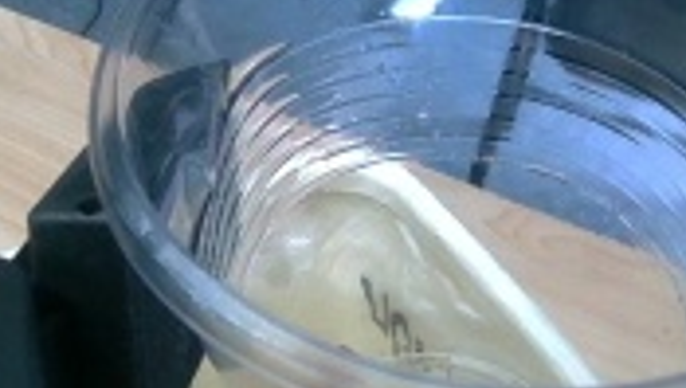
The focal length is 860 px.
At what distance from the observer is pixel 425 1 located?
12.8 cm

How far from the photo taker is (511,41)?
0.133 m

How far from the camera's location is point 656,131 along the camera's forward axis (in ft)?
0.402

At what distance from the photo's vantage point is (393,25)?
129mm

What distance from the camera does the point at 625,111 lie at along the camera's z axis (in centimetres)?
12.7

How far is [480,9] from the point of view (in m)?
0.130

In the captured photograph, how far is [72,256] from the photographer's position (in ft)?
0.244

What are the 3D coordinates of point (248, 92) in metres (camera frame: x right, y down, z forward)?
(-0.012, -0.014, 0.113)

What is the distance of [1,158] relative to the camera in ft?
1.440

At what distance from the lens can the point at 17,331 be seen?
0.064 meters
